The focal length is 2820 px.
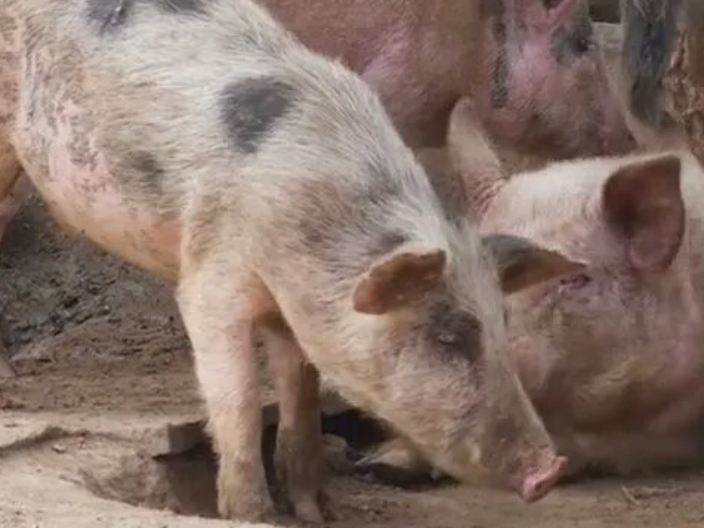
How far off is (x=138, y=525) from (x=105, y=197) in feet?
3.14

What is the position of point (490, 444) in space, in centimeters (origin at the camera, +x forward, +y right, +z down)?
(509, 25, 33)

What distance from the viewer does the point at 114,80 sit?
18.4 feet

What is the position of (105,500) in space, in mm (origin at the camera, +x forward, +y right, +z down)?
(5195, -454, 436)

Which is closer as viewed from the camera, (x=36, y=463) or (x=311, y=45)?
(x=36, y=463)

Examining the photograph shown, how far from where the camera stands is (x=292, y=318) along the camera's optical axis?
206 inches

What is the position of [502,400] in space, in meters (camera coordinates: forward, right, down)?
(5.10, 0.27, 0.25)

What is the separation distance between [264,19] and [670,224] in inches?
39.7

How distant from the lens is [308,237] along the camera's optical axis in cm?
517

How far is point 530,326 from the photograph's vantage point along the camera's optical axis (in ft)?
19.7

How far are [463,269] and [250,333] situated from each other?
472 millimetres

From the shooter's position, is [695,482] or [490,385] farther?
[695,482]

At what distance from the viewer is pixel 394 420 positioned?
5178mm

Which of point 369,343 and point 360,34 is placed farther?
point 360,34

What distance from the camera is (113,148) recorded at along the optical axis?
18.3 ft

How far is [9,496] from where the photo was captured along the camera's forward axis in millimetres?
5119

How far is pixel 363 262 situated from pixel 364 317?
0.33 feet

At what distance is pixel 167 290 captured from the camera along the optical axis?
283 inches

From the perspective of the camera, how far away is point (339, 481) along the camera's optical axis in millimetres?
6020

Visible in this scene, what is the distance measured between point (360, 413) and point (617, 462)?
638 millimetres

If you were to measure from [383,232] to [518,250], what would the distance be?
31 cm
